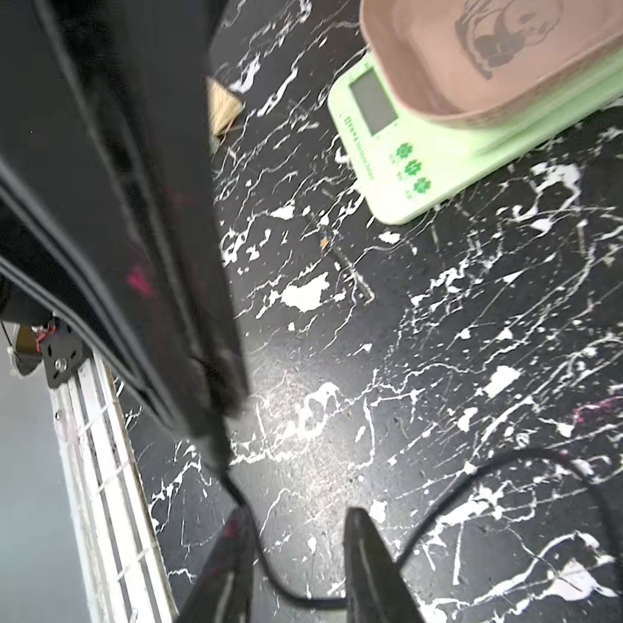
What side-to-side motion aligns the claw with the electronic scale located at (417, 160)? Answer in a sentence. I'd say 3.0 inches right.
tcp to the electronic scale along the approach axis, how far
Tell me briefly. Something like 8.3 inches.
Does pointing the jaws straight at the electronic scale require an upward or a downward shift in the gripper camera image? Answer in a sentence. Shift up, then it points at the electronic scale.
